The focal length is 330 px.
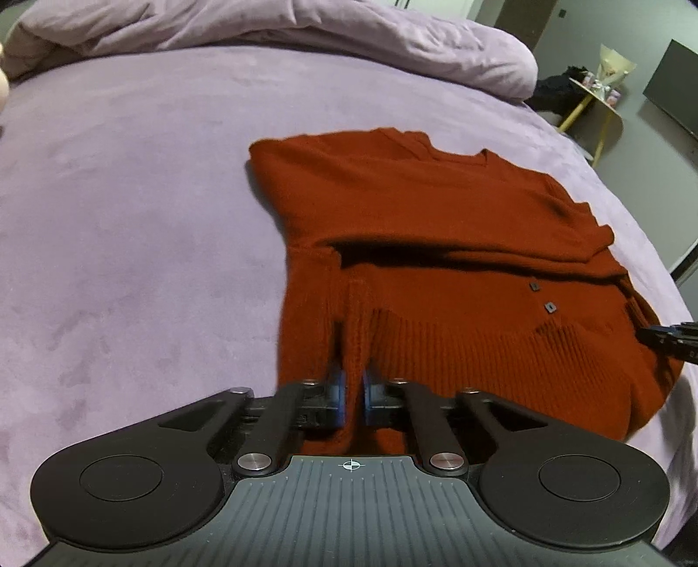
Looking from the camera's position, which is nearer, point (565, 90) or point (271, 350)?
point (271, 350)

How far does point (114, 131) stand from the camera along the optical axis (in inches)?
10.69

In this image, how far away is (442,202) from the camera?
27.1 centimetres

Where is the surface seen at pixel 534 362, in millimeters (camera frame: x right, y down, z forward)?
(111, 45, 170)

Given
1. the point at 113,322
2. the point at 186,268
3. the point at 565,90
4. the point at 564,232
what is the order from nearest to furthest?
the point at 113,322 → the point at 186,268 → the point at 564,232 → the point at 565,90

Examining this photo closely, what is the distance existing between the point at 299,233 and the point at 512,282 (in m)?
0.17

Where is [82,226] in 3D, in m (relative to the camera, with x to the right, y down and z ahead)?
(-0.208, -0.048, 0.188)

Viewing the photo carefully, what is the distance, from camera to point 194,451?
0.198ft

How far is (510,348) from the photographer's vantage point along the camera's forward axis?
17.6 cm

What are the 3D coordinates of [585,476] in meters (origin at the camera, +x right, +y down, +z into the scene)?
(0.050, 0.039, 0.046)

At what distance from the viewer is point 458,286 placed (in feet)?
0.68

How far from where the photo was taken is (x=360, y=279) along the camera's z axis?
187 millimetres

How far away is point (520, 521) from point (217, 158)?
0.32 metres

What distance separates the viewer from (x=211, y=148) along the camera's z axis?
279mm

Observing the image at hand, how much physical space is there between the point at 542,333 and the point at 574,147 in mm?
786

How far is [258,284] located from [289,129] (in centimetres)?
22.1

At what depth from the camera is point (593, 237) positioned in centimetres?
32.4

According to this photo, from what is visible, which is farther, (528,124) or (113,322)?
(528,124)

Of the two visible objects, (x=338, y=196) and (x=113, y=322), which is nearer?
(x=113, y=322)

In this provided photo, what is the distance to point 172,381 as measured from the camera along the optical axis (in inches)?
5.80

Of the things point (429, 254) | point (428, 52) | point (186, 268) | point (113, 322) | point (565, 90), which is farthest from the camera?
point (565, 90)

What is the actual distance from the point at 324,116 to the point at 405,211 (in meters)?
0.22

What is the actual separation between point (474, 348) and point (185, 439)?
0.15 metres
